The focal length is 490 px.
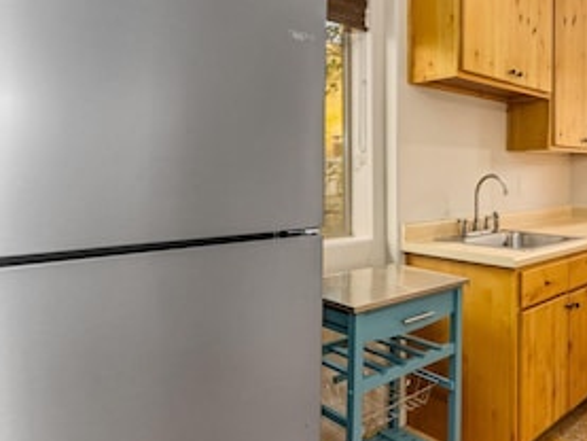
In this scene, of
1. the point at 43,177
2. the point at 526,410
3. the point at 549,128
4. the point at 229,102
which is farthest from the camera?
the point at 549,128

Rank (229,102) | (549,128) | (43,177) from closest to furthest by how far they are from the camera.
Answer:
(43,177)
(229,102)
(549,128)

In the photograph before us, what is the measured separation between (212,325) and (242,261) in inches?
5.1

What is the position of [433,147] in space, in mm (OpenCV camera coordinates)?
(726, -373, 2359)

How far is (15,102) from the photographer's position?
83 centimetres

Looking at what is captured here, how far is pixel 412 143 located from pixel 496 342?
0.99 m

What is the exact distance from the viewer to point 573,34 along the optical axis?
2.49m

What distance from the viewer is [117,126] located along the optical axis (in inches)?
35.5

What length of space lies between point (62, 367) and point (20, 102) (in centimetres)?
40

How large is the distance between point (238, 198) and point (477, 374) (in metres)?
1.51

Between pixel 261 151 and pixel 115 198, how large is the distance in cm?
28

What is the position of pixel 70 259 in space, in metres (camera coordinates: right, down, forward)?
(-0.32, 0.05, 0.90)

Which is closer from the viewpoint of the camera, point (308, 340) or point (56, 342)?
point (56, 342)

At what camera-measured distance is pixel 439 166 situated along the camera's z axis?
2.39m

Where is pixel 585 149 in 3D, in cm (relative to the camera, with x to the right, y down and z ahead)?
(185, -44, 270)

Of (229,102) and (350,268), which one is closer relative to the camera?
(229,102)

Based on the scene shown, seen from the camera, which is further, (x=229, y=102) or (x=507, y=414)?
(x=507, y=414)

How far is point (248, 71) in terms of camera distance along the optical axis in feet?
3.36

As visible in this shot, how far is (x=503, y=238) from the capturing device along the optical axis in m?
2.60

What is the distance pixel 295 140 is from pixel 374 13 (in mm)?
1381

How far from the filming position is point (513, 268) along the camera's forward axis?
1839 millimetres

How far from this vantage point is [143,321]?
954mm

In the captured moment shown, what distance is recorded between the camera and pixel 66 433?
35.7 inches
